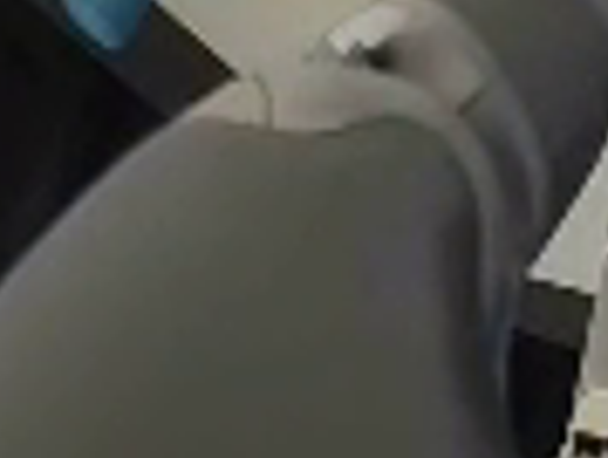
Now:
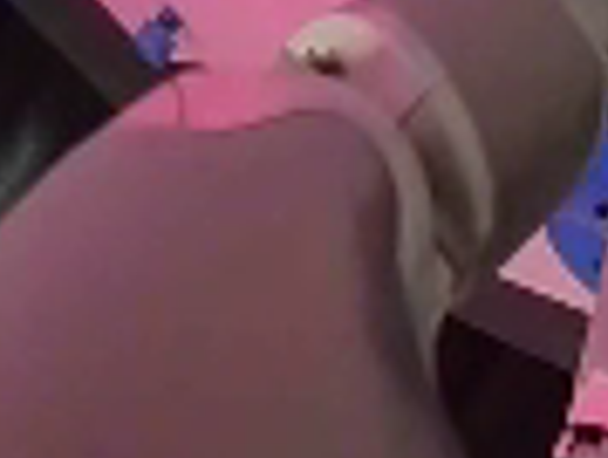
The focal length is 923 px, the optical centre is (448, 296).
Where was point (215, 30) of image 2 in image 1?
hidden
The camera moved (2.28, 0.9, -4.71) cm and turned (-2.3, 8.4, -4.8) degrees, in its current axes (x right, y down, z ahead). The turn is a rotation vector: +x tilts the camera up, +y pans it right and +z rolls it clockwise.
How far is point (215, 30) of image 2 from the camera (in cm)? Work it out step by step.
Same point in image 1: hidden, so can't triangulate
Depth by eye ≈ 28.9 cm
